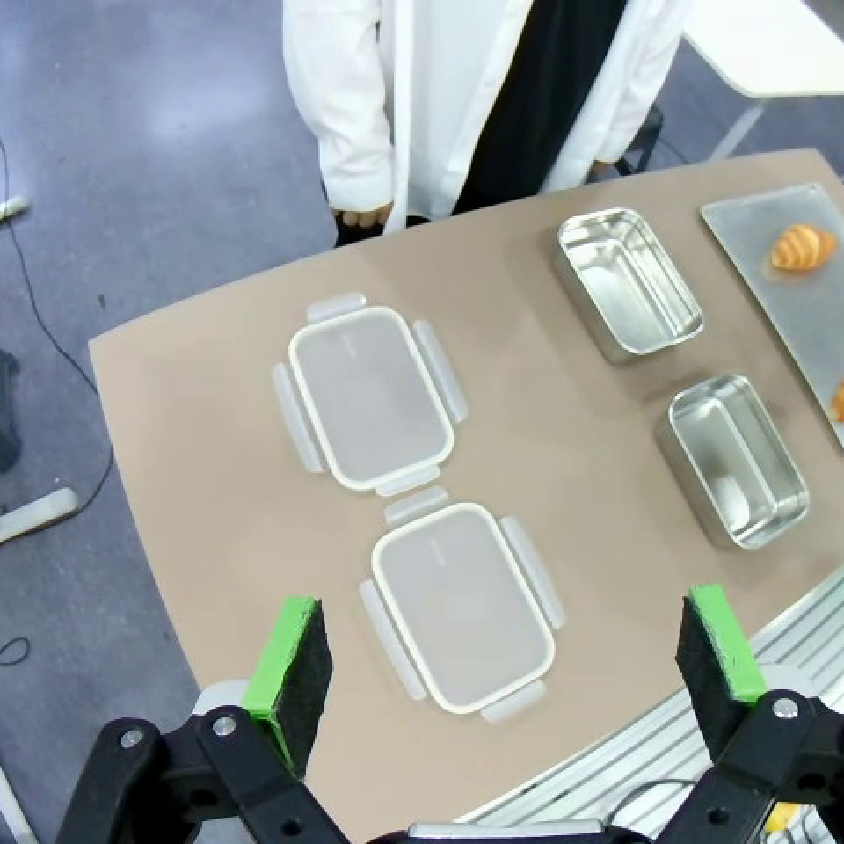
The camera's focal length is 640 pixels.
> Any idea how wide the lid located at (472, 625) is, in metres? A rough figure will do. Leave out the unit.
0.13
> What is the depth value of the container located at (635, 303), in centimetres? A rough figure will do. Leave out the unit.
76
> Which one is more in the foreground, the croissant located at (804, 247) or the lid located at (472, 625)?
lid
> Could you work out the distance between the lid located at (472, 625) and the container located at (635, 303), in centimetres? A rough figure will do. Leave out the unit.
43
